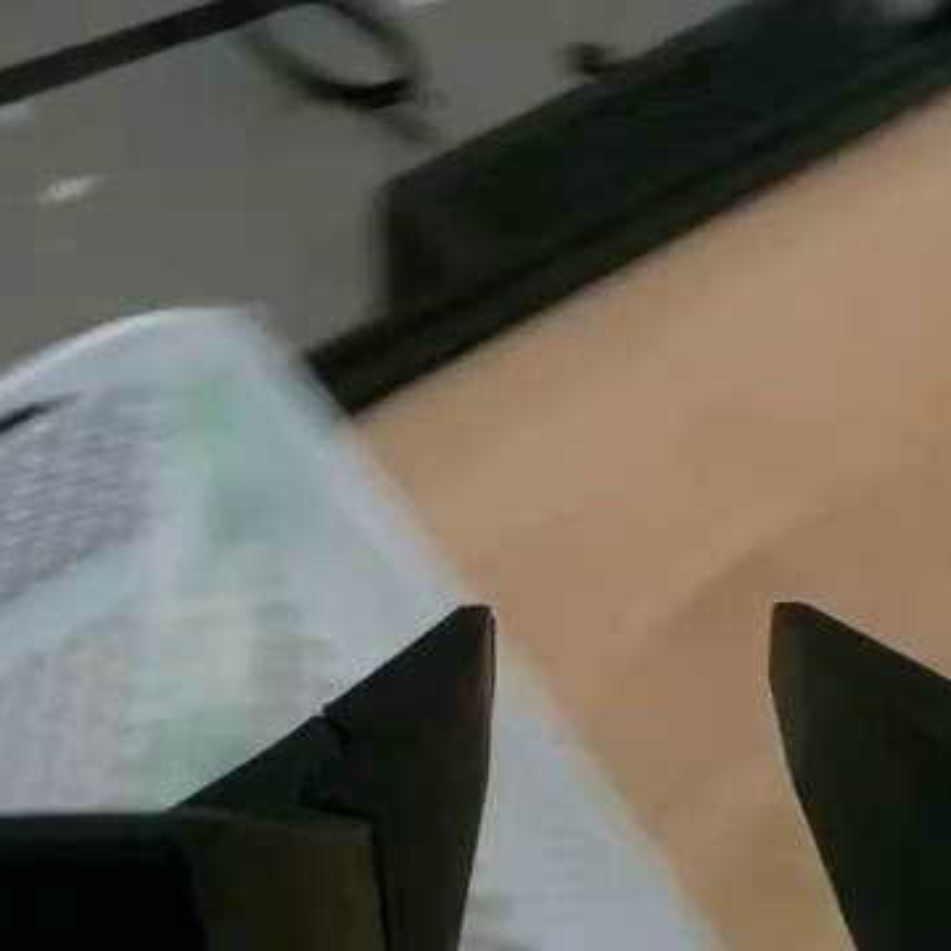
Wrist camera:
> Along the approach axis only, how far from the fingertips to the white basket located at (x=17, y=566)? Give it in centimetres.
10.4 centimeters
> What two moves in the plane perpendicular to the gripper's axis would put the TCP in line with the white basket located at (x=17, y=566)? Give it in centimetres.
left 14.9 centimeters; down 4.1 centimeters
